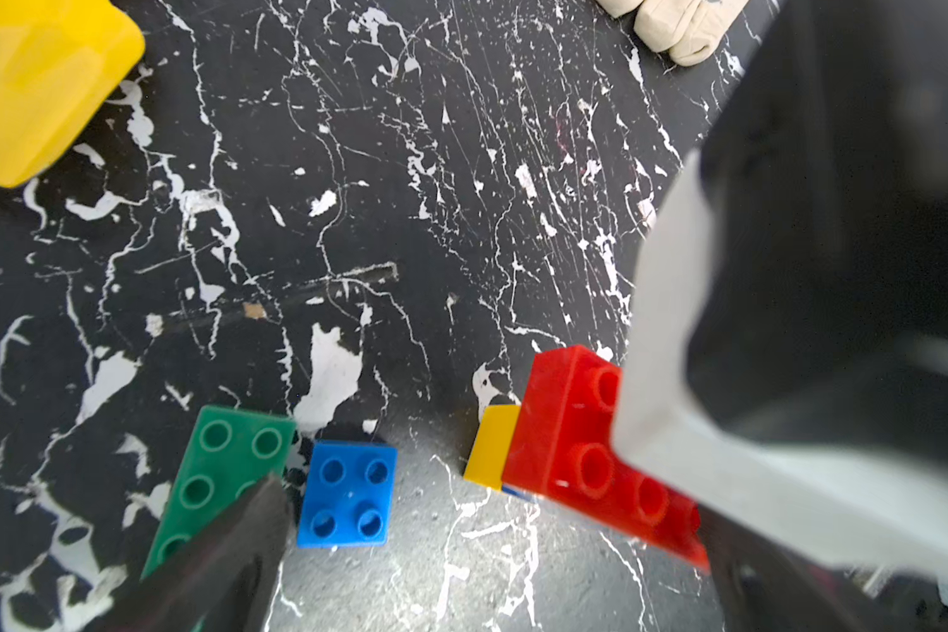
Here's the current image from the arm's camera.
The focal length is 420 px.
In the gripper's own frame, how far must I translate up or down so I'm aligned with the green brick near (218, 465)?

Down: 3.3 cm

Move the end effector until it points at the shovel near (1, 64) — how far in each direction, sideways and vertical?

Left: 18.0 cm, then up: 7.8 cm

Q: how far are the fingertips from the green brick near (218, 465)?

Approx. 10.4 cm

